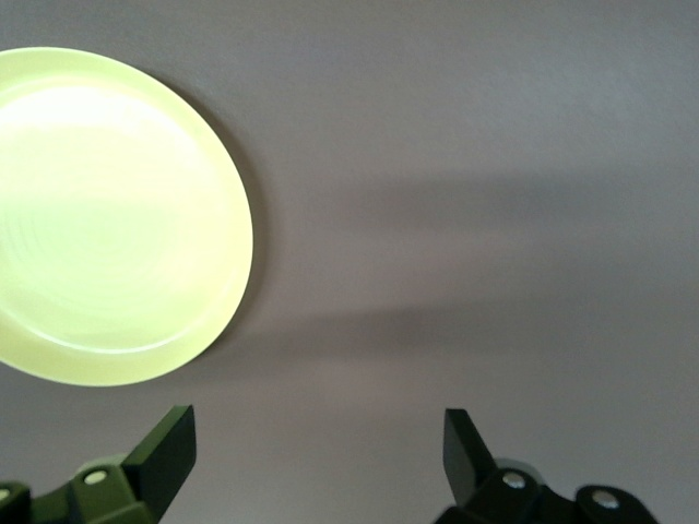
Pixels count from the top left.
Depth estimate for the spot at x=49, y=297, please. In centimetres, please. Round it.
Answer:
25 centimeters
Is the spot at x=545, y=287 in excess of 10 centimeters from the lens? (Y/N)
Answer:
Y
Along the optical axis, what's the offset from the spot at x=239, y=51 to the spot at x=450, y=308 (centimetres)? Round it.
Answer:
5 centimeters
